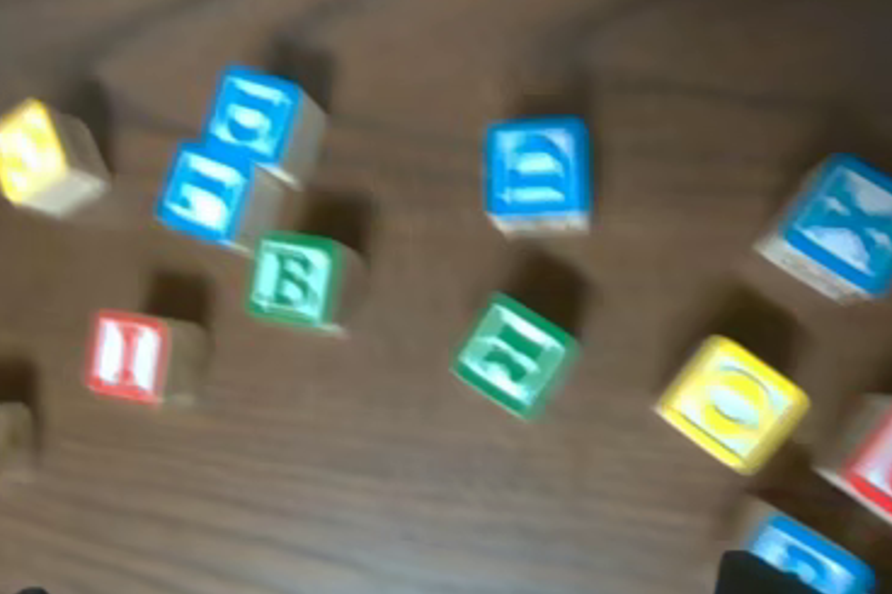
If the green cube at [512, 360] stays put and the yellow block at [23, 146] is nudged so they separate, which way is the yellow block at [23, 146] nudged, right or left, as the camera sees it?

Left

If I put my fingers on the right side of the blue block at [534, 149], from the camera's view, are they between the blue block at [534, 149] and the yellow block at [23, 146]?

No

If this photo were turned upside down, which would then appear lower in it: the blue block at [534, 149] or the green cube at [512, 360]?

The blue block

